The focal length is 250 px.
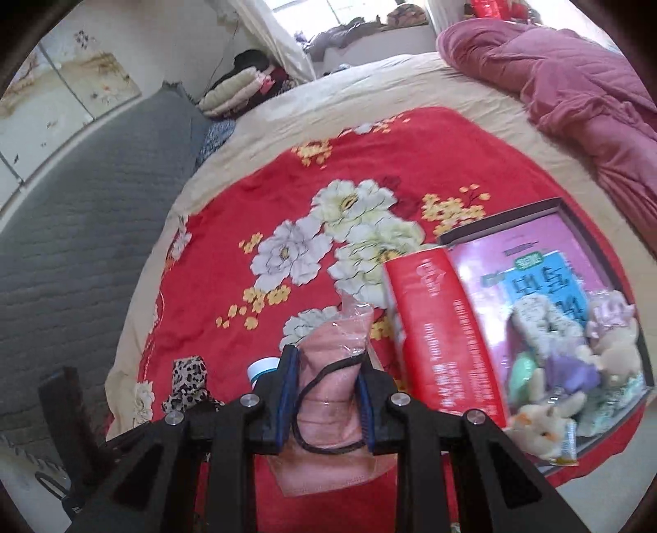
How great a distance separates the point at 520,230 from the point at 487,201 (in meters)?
0.077

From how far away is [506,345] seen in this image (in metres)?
0.216

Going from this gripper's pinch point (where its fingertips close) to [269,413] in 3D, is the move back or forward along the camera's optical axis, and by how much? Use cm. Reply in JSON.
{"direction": "back", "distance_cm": 5.7}

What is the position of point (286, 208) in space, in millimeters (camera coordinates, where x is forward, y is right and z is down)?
(499, -81, -162)

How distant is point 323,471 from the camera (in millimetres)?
88

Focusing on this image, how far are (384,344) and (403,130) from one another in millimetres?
482

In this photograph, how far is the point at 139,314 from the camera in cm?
56.5

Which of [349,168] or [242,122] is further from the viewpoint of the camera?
[242,122]

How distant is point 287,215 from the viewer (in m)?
0.487

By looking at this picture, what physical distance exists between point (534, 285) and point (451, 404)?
19.7 cm

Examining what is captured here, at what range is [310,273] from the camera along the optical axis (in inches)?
14.95

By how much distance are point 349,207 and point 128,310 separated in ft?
2.366

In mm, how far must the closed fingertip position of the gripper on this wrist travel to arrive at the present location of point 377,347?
164

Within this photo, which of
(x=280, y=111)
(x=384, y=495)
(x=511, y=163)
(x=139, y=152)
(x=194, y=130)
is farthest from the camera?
(x=194, y=130)

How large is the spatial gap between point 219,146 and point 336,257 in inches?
45.42

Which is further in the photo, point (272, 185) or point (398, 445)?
point (272, 185)

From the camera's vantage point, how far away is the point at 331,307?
1.077 feet

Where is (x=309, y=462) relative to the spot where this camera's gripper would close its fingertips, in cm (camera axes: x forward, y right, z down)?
(-4.0, -0.8, 3.9)

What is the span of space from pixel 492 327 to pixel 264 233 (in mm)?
428

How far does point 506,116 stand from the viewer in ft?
1.356

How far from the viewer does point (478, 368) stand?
0.516ft

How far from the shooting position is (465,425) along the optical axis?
61 millimetres

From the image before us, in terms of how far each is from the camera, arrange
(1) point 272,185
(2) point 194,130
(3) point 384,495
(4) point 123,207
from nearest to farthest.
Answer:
(3) point 384,495
(1) point 272,185
(4) point 123,207
(2) point 194,130

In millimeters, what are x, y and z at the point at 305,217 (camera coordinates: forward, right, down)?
(449, -37, -126)

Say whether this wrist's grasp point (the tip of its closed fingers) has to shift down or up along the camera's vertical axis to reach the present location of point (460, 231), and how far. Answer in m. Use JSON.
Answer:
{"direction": "up", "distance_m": 0.107}

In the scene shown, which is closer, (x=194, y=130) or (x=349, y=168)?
(x=349, y=168)

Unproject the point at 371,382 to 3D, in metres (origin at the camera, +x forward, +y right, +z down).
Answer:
(0.088, 0.017, 0.036)
